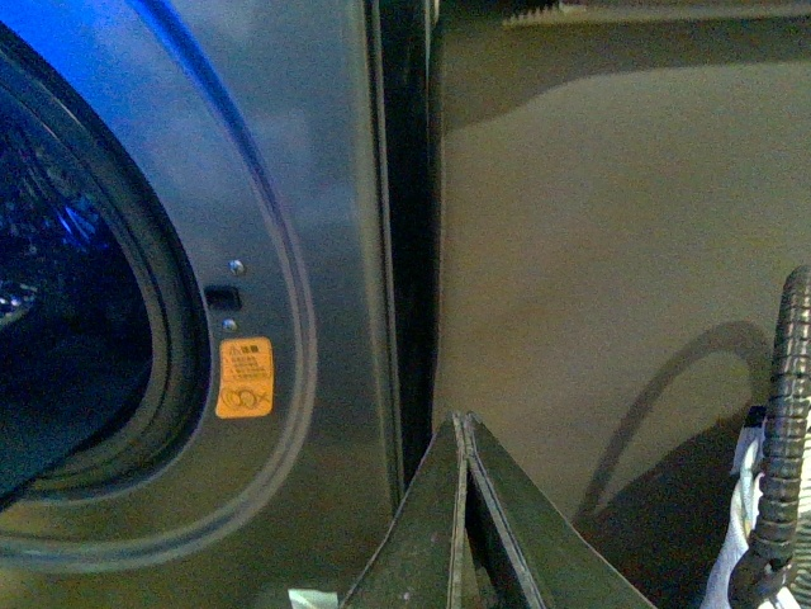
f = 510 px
Tell me how far into the scene the washing machine sits, measured from the camera.
Answer: 25.2 centimetres
Which is nearer to the camera, would you say: the tan panel or the corrugated hose?
Answer: the corrugated hose
If you measured straight from the tan panel at (x=608, y=254) to the corrugated hose at (x=786, y=406) with a ruler, what would you get?
Answer: 11.4 centimetres
Check whether the label measures more than 2 centimetres from side to side. (Y/N)
Answer: Y
If you stretched a string from the washing machine at (x=330, y=254) straight to the label at (x=245, y=377), how long would it be?
Answer: 10.5 centimetres
